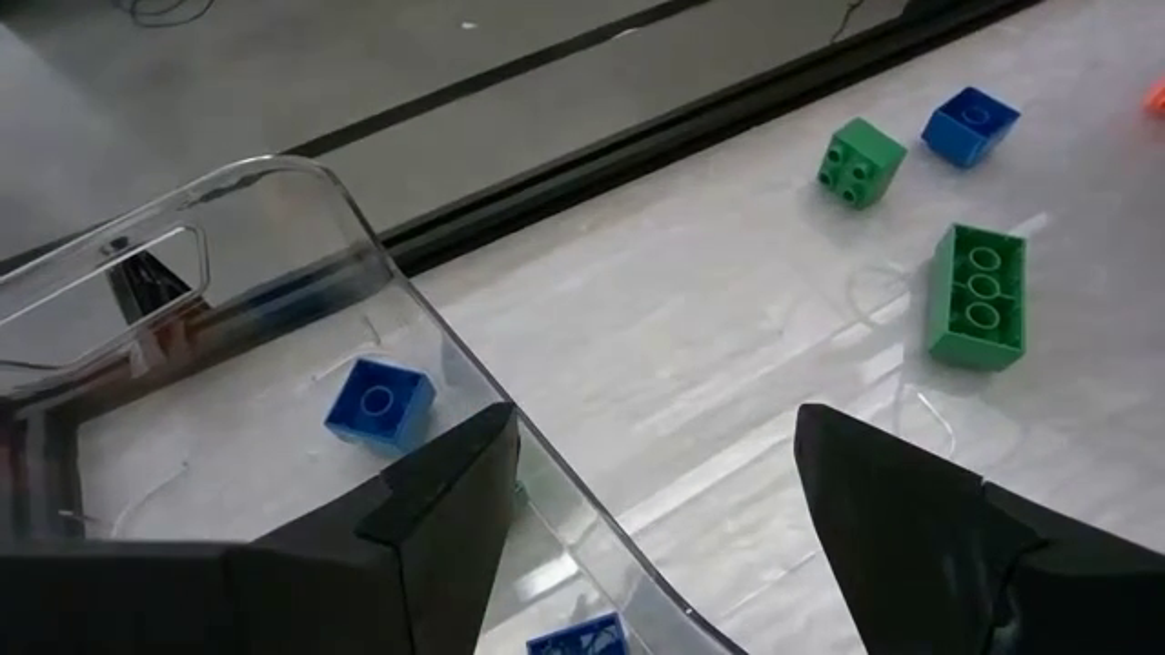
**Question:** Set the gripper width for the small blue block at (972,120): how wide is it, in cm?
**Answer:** 3.5 centimeters.

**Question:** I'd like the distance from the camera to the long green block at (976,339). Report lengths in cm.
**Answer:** 24.6 centimeters.

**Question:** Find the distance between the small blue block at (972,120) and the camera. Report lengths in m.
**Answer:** 0.320 meters.

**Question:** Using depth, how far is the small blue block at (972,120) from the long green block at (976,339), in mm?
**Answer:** 148 millimeters.

